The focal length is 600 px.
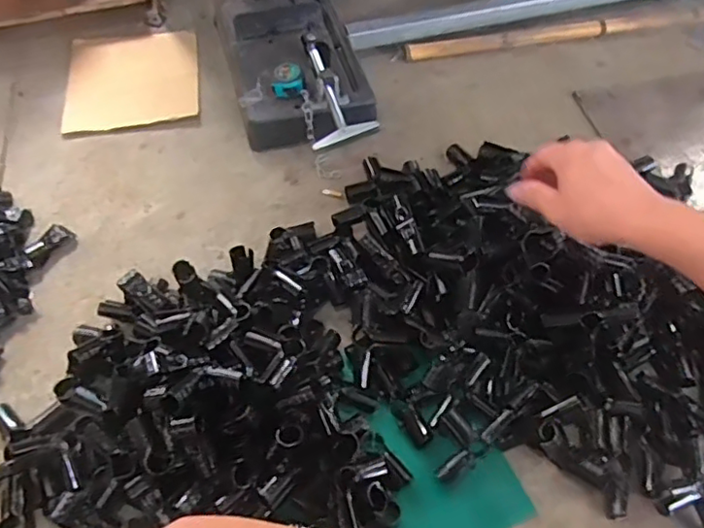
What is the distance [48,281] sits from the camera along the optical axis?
990 mm

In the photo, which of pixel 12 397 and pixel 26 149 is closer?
pixel 12 397

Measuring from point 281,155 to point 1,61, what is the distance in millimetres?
695

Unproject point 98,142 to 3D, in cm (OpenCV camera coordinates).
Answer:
(-48.7, -23.4, 117.6)

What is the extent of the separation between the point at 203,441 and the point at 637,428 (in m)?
0.573

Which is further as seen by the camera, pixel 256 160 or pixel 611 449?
pixel 256 160

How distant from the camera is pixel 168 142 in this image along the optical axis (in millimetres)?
1181

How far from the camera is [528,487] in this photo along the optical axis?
0.799 meters

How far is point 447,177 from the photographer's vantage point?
1.105 m

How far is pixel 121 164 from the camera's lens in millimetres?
1146

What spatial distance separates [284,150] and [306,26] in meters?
0.299

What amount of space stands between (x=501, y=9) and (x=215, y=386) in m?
1.063

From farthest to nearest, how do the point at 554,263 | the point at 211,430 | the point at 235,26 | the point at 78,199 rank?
the point at 235,26, the point at 78,199, the point at 554,263, the point at 211,430

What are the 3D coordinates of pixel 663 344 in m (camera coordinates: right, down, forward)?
(0.449, 0.115, 0.858)

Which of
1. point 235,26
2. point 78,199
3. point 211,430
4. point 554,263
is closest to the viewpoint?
point 211,430

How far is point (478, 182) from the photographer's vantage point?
1026 millimetres

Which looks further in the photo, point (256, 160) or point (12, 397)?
point (256, 160)

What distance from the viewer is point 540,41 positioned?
1.292 metres

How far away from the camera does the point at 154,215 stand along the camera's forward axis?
3.541ft

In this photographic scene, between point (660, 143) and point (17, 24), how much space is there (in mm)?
1375

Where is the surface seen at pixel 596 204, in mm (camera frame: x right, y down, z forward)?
(200, -49, 487)

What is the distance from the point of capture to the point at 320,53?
118.1 centimetres

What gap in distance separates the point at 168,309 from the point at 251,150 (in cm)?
40.4
